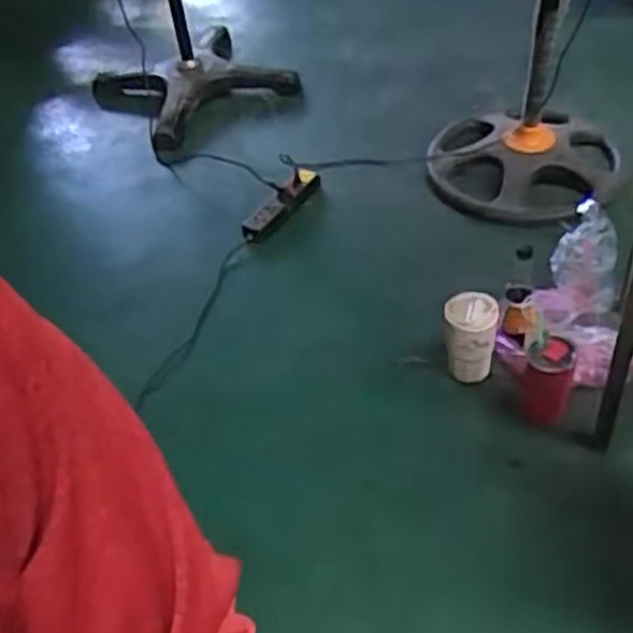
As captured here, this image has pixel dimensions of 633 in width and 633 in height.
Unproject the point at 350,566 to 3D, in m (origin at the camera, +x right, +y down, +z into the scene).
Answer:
(0.058, 0.422, 1.405)

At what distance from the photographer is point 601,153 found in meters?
2.17

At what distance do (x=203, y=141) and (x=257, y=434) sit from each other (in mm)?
972

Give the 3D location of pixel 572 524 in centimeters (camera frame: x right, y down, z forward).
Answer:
(41.5, 33.8, 136.2)

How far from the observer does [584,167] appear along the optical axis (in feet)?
7.11

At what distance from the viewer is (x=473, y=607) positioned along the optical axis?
1.31 meters

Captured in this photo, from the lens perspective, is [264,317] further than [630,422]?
Yes

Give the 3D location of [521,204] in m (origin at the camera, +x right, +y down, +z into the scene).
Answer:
(0.478, -0.259, 2.005)

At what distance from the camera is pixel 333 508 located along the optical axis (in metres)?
1.49

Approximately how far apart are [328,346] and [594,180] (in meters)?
0.87

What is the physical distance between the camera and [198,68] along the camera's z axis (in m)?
2.51

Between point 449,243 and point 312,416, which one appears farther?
point 449,243

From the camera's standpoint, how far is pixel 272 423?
1679 mm

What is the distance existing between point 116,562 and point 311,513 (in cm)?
124.5

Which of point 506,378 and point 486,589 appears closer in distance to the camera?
point 486,589

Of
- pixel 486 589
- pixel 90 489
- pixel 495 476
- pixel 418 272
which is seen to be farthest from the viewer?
pixel 418 272

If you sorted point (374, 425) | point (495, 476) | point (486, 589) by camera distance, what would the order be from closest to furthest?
point (486, 589)
point (495, 476)
point (374, 425)

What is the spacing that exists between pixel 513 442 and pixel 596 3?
1.72m

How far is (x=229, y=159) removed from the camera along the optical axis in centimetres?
222.4

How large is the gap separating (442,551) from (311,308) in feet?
2.13

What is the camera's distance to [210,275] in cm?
198.0

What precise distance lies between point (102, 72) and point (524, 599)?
2.17 metres

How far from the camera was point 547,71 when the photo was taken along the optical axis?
77.57 inches
